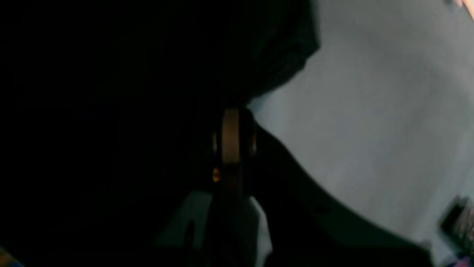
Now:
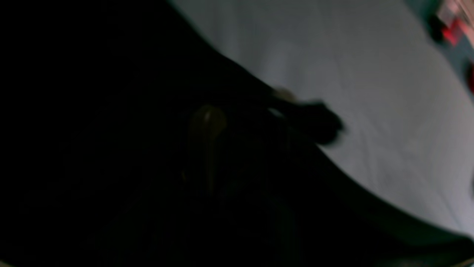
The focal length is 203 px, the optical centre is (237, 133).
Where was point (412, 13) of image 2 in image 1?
out of view
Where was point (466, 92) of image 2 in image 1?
out of view
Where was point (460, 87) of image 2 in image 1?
out of view
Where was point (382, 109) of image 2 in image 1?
out of view
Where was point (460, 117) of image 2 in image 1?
out of view
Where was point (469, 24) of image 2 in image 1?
out of view
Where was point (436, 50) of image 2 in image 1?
out of view
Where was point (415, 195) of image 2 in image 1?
[338, 12]
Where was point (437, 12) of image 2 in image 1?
out of view
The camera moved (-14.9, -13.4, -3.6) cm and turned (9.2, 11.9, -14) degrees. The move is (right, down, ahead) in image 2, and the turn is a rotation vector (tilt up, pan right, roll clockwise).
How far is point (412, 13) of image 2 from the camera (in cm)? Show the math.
Same point in image 1: out of view, so can't triangulate
Depth: about 25.1 cm
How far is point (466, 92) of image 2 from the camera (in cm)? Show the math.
Same point in image 1: out of view, so can't triangulate
Depth: about 27.2 cm
